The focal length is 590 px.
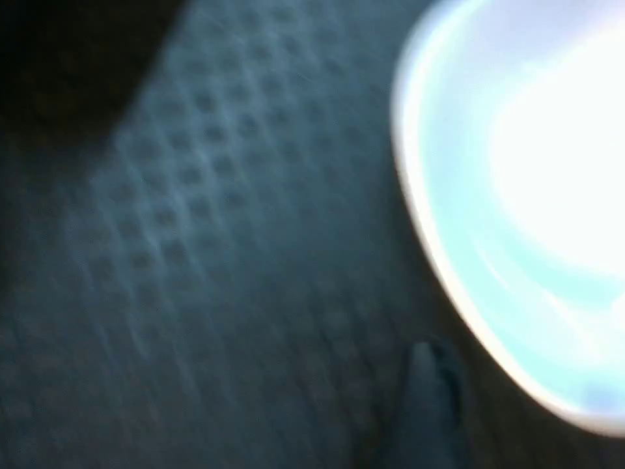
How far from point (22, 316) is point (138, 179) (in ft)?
0.165

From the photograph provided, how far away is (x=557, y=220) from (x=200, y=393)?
0.388 feet

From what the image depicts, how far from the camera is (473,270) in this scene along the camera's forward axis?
165 millimetres

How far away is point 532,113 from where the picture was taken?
0.578ft

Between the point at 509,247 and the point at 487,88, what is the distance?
0.047 metres

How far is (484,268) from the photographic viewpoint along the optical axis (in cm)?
16.7

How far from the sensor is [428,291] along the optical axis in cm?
18.2

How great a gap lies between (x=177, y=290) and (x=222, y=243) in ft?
0.063

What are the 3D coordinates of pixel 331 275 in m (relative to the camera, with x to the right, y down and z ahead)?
(0.006, 0.013, 0.180)

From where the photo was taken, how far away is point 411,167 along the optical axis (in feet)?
0.521

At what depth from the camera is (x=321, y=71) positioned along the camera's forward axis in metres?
0.187

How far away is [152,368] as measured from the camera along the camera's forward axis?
0.564 ft

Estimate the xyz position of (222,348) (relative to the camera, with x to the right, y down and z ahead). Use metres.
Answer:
(-0.026, 0.034, 0.174)

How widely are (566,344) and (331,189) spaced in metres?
0.082

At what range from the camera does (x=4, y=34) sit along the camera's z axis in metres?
0.174

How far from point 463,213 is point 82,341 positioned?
115 mm

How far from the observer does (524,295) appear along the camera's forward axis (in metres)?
0.168

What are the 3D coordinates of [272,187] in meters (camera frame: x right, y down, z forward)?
(-0.012, -0.015, 0.182)
